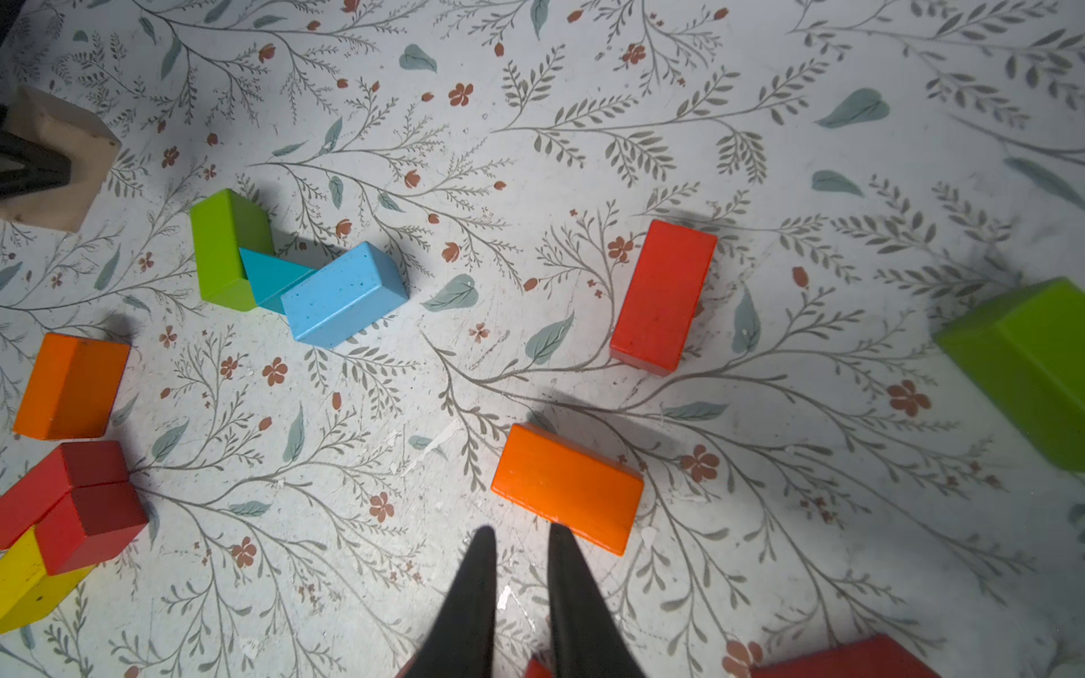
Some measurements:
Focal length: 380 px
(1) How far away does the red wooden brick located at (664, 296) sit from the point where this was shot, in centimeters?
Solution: 16.7 cm.
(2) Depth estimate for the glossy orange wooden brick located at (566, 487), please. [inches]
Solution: 6.3 in.
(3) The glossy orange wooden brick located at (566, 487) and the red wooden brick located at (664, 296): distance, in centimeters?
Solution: 8.8 cm.
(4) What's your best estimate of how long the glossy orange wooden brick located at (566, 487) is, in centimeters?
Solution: 6.0 cm.
